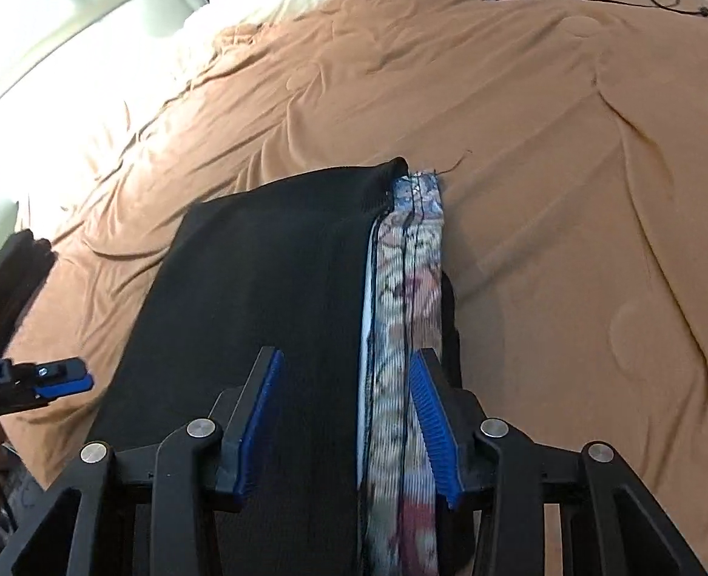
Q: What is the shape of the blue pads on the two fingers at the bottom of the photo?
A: The blue pads are narrow and elongated.
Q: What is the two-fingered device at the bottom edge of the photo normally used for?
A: Gripping and holding objects
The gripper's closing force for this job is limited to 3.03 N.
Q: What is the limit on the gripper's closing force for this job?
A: 3.03 N
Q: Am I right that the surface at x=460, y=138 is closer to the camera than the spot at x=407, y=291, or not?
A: No
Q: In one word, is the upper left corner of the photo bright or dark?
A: Bright
